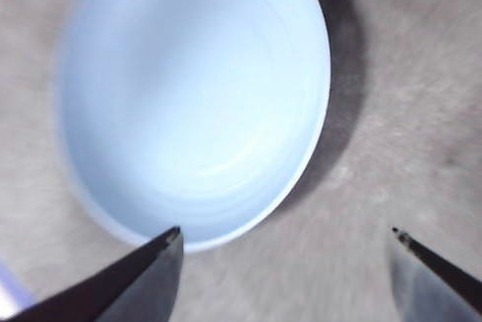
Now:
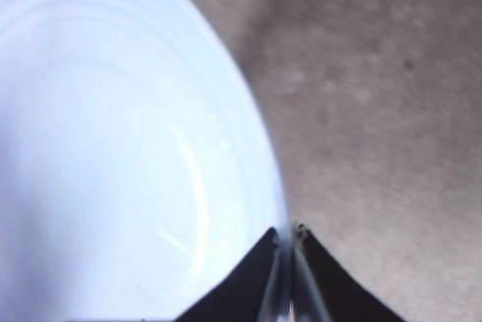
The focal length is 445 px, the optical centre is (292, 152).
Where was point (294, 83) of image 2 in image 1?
[336, 178]
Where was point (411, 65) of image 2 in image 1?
out of view
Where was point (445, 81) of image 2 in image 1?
out of view
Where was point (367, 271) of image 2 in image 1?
out of view
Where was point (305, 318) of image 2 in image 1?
on the gripper
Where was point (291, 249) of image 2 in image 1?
on the gripper
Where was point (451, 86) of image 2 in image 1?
out of view
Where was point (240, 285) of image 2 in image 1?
on the gripper
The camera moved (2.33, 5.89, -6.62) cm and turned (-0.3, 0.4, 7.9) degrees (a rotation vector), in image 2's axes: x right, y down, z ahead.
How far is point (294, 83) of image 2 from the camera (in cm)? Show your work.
Match in image 1: (336, 178)
Lens distortion: small
With the camera's turn undone = (336, 178) rotated by (0.3, -0.4, -7.9) degrees = (336, 170)
Parallax in y = 170 − 83 = 87 px
Pixels from centre = 170 − 152 = 18 px
Depth = (focal length × move down − pixels from centre × move ahead) / parallax = (445 × 5.89 − 18 × (-6.62)) / 87 = (2621.05 − (-119.16)) / 87 = 2740.21 / 87 = 31.5 cm
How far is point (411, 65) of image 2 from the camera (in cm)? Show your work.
Match in image 1: out of view, so can't triangulate
Depth by eye ≈ 28.7 cm
